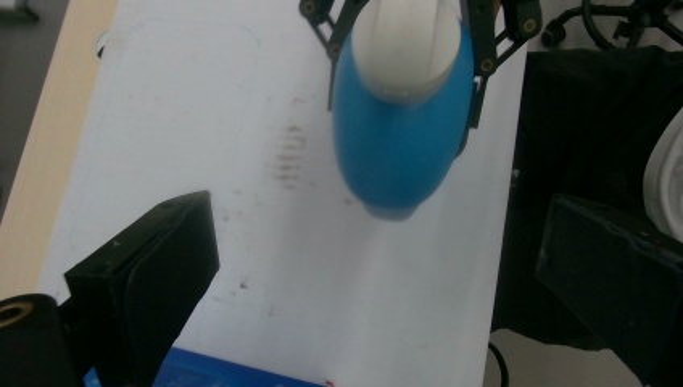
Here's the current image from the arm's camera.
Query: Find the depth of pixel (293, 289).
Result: 36.9 centimeters
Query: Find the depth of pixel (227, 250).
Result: 38.3 centimeters
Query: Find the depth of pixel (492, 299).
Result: 34.8 centimeters
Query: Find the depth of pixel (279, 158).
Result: 39.3 centimeters
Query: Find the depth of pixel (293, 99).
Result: 40.2 centimeters
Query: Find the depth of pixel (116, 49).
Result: 43.8 centimeters
